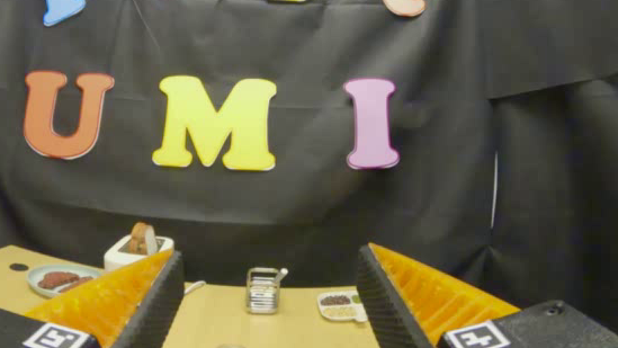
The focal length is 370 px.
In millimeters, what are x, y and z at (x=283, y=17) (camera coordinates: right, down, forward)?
(-75, -565, 1069)

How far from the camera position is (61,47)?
0.970m

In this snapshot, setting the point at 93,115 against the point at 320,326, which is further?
the point at 93,115

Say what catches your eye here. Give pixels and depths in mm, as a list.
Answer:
- cup (263, 290): 794 mm

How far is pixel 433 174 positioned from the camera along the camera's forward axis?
1114 mm

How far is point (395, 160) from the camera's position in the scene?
108.5 cm

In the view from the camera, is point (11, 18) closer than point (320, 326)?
No

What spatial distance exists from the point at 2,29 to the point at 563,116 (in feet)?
6.282

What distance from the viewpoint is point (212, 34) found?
1.033 metres

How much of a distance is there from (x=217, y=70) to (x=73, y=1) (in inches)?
25.65

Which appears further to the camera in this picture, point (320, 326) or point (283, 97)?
point (283, 97)

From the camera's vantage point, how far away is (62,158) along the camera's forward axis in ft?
3.154

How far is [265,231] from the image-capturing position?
1.033 m

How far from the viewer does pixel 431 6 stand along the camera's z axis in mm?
1119

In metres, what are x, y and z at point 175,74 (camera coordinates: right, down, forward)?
(-0.401, -0.331, 1.014)

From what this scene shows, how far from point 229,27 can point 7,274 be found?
1.084 m

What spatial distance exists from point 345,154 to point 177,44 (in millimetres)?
642

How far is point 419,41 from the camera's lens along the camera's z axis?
3.605 feet
